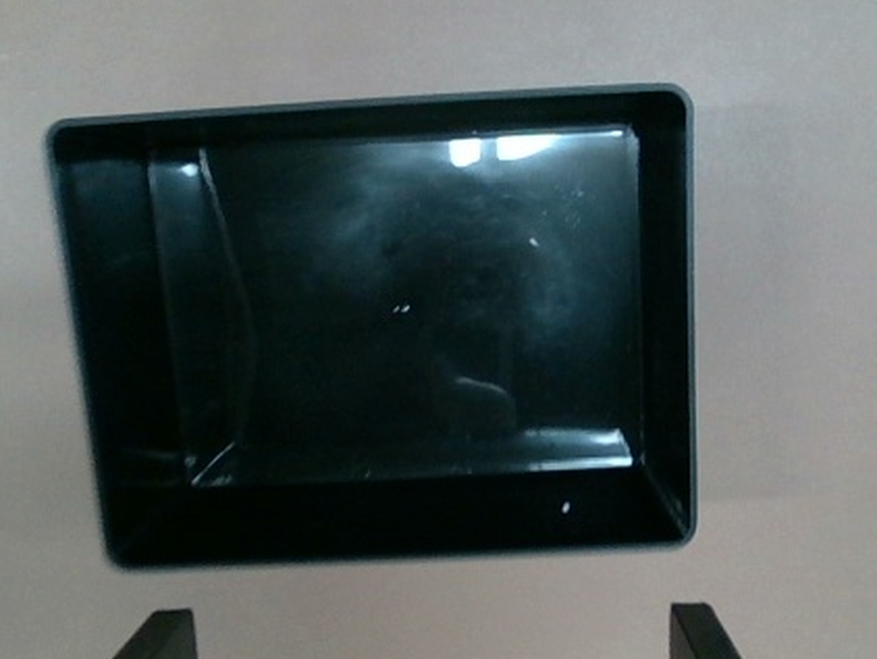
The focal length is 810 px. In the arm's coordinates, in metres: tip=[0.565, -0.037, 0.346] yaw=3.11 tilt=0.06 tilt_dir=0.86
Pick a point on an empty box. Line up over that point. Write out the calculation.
Empty box: at (659, 327)
Going straight down, the gripper lands at: (487, 328)
Error right in the image: about 0.102 m
Error up in the image: about 0.007 m
Image right, in the arm's axes = (cos(yaw), sin(yaw)) = (cos(3.11), sin(3.11)) = (-1.000, 0.032)
Image up, in the arm's axes = (-sin(yaw), cos(yaw)) = (-0.032, -1.000)
Move = error right * image right + error up * image up = 0.102 * (-1.000, 0.032) + 0.007 * (-0.032, -1.000) = (-0.102, -0.004) m
Goal = tip + move = (0.565, -0.037) + (-0.102, -0.004) = (0.463, -0.041) m
Length of the move = sqrt((-0.102)^2 + (-0.004)^2) = 0.102 m
Lined up before the move (within 0.02 m)? 0.102 >= 0.02, so no
